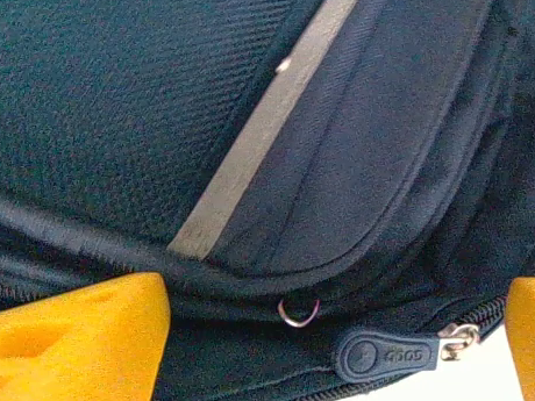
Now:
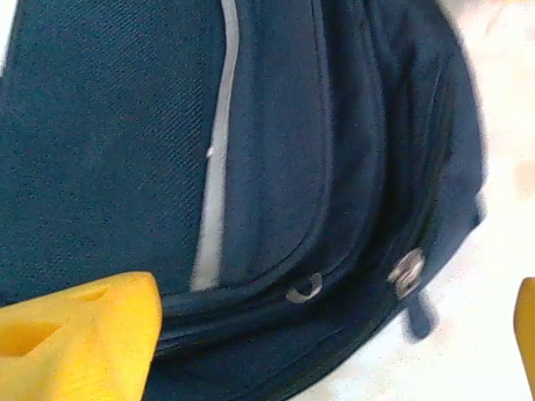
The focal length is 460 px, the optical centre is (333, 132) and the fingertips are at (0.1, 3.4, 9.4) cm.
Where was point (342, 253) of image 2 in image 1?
[352, 285]
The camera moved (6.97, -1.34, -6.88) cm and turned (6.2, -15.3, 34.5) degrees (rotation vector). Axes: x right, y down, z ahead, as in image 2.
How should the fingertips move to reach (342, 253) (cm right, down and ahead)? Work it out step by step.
Same point in image 1: (352, 285)
Lens distortion: small
With the camera's turn undone = (352, 285) rotated by (-6.2, 15.3, -34.5) degrees = (587, 272)
Shift in x = 587 − 342 = 245 px
Pixels from centre = 587 − 333 = 254 px
Depth = (focal length × move right − pixels from centre × move ahead) / shift = (460 × 6.97 − 254 × (-6.88)) / 245 = (3206.2 − (-1747.52)) / 245 = 4953.72 / 245 = 20.2 cm
Right of the camera = (x − centre x) × depth / focal length = (342 − 333) × 20.2 / 460 = 0.4 cm
Down from the camera = (y − centre y) × depth / focal length = (253 − 132) × 20.2 / 460 = 5.3 cm
From the fingertips = (right, down, depth) − fingertips = (0.4, 5.3, 20.2) − (0.1, 3.4, 9.4) = (0.3, 1.9, 10.8) cm
Between the fingers? no
